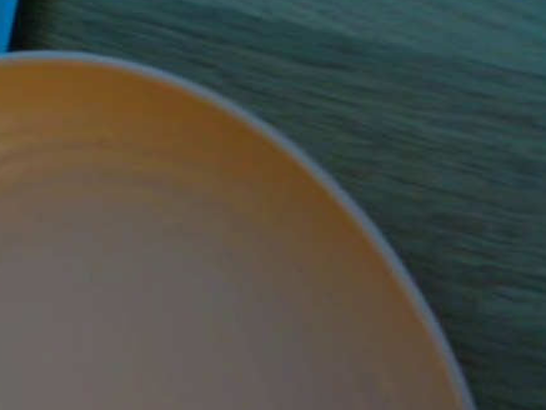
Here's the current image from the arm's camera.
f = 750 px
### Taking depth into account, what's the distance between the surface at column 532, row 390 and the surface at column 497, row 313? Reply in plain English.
About 16 millimeters apart.

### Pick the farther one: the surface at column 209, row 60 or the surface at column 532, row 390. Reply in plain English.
That would be the surface at column 209, row 60.

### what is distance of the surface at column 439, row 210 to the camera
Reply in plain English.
158 millimeters, roughly.

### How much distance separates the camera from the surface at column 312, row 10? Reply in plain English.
168 millimeters or so.

